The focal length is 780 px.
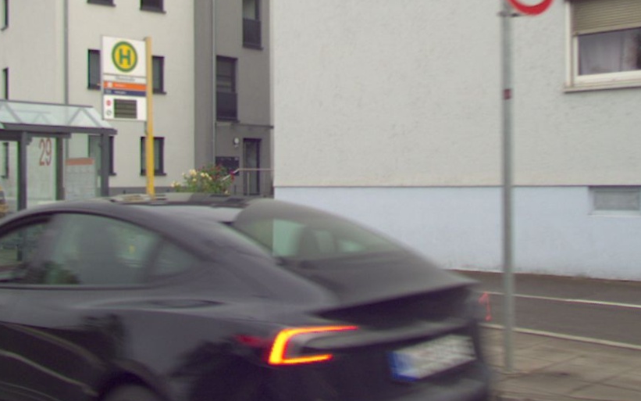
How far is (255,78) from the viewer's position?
2955 cm

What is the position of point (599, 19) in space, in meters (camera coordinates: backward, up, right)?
(-11.03, 2.50, 3.95)

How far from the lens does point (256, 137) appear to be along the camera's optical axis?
2953 cm

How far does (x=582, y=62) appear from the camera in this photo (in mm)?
11534

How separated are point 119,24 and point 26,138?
1459 cm

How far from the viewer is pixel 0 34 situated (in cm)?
3029

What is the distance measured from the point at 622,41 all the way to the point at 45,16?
20.2 m

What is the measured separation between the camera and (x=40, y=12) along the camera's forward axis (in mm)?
26128

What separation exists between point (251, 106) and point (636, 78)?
1997 centimetres

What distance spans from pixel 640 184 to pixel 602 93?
135 cm

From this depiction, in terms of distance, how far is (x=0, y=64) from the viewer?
99.2ft

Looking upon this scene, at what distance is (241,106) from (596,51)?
19.0 m

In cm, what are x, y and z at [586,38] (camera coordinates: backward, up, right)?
(-1147, 232, 392)

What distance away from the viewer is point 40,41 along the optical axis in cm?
2621

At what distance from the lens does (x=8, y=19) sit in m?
29.3

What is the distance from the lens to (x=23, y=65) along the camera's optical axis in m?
27.7

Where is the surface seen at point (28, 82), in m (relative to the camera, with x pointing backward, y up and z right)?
(-27.37, 4.09, -10.39)

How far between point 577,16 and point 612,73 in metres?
0.94
